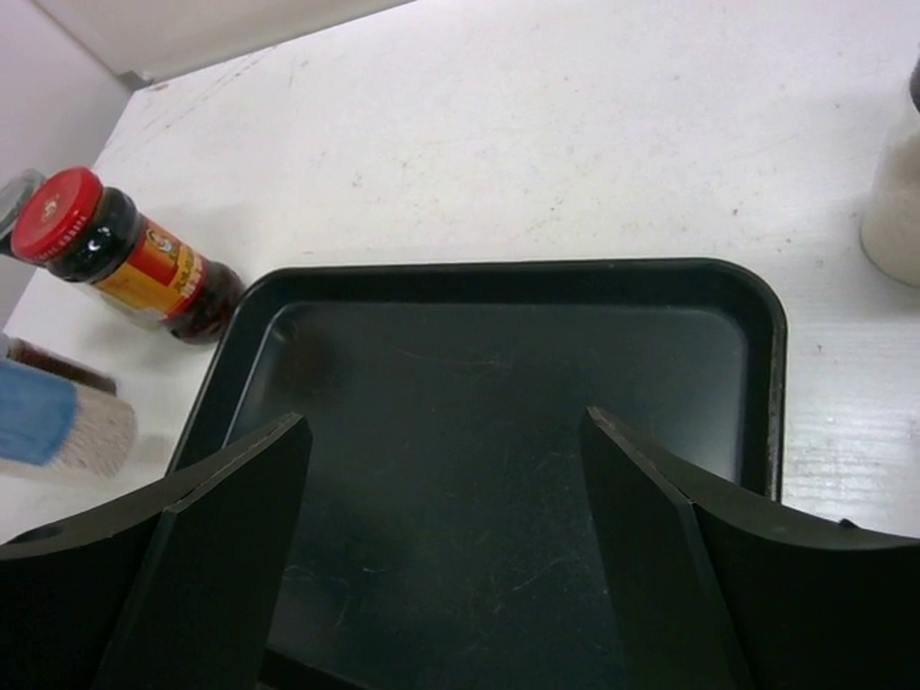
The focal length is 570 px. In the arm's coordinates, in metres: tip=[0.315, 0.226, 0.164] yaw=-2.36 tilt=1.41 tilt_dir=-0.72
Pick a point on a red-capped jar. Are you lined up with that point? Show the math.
Red-capped jar: pixel (81, 229)
Going straight down, the gripper lands at: (584, 530)
Error right in the image ≈ -0.240 m
Error up in the image ≈ 0.168 m
Image right, in the arm's axes = (cos(yaw), sin(yaw)) = (cos(-2.36), sin(-2.36)) = (-0.710, -0.704)
Image up, in the arm's axes = (-sin(yaw), cos(yaw)) = (0.704, -0.710)
Move = error right · image right + error up · image up = -0.240 · (-0.710, -0.704) + 0.168 · (0.704, -0.710) = (0.289, 0.050) m
Target = tip + move = (0.315, 0.226) + (0.289, 0.050) = (0.604, 0.276) m
Length of the move = √(0.289² + 0.050²) = 0.293 m
Lined up (within 0.02 m)? 0.293 ≥ 0.02, so no
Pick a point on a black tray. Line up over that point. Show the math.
Black tray: pixel (446, 561)
Going straight down, the gripper lands at: (584, 530)
Error right in the image ≈ -0.071 m
Error up in the image ≈ -0.008 m
Image right, in the arm's axes = (cos(yaw), sin(yaw)) = (cos(-2.36), sin(-2.36)) = (-0.710, -0.704)
Image up, in the arm's axes = (-sin(yaw), cos(yaw)) = (0.704, -0.710)
Move = error right · image right + error up · image up = -0.071 · (-0.710, -0.704) + (-0.008) · (0.704, -0.710) = (0.045, 0.056) m
Target = tip + move = (0.315, 0.226) + (0.045, 0.056) = (0.360, 0.282) m
Length of the move = √(0.045² + 0.056²) = 0.072 m
Lined up to begin with (within 0.02 m)? 0.072 ≥ 0.02, so no
